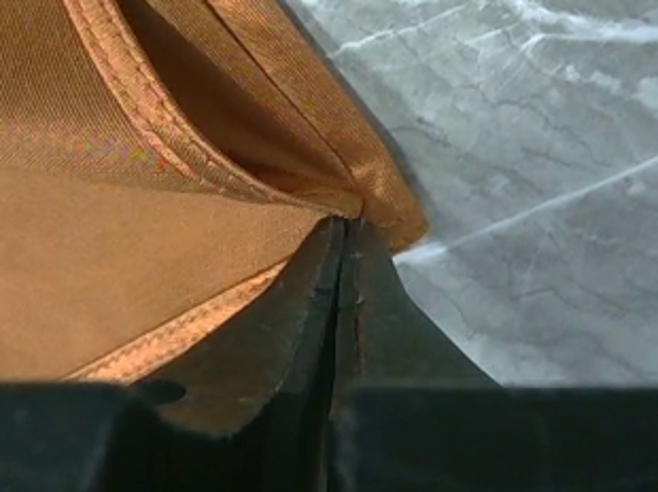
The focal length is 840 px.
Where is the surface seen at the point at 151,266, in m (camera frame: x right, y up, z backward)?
(-0.039, -0.004, -0.191)

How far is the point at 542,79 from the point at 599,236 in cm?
3.5

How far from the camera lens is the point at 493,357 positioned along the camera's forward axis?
185 millimetres

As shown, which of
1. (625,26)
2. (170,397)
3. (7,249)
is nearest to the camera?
(170,397)

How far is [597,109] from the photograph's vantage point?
15.2 centimetres

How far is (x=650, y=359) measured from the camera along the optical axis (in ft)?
0.58

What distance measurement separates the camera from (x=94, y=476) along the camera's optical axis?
1.34 inches

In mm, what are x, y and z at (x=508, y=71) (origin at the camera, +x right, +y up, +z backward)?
(34, 33, -152)

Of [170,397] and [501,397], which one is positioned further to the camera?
[170,397]

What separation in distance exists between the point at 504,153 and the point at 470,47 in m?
0.02

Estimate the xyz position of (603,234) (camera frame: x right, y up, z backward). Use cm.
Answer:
(5.5, 0.2, -16.5)

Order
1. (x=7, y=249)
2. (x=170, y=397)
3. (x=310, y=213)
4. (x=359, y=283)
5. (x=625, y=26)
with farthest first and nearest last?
(x=7, y=249), (x=310, y=213), (x=625, y=26), (x=359, y=283), (x=170, y=397)

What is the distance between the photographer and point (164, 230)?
0.19 metres

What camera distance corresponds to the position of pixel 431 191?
0.551ft

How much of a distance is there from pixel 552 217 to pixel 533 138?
1.7cm

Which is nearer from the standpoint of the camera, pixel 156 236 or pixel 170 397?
pixel 170 397

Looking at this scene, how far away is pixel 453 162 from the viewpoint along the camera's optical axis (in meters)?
0.16

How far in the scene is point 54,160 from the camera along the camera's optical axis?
17.8cm

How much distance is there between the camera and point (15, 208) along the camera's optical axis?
0.630ft

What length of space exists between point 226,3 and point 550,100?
6.4cm

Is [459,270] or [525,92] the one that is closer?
[525,92]

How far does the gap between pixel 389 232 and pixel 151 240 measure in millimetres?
54

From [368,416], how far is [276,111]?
133mm
